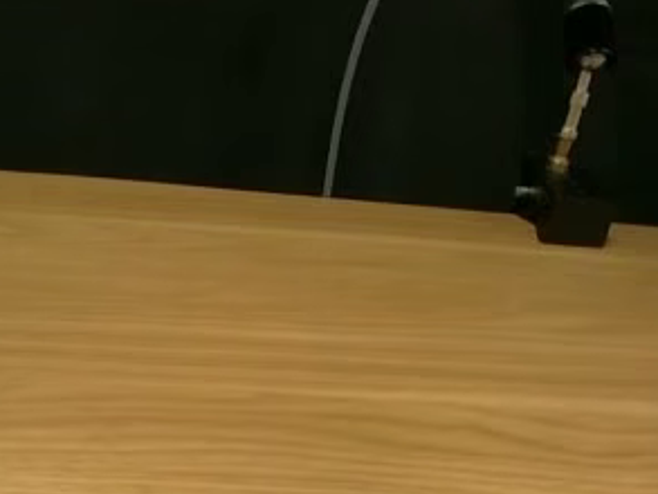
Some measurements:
Estimate how far from the lens pixel (582, 131) is. A rough figure will do.
Approximately 30 inches
Depth to pixel (504, 456), please. A rough figure will do.
Approximately 15 inches
Camera-to-pixel (355, 86) range? A rough figure will do.
Approximately 28 inches
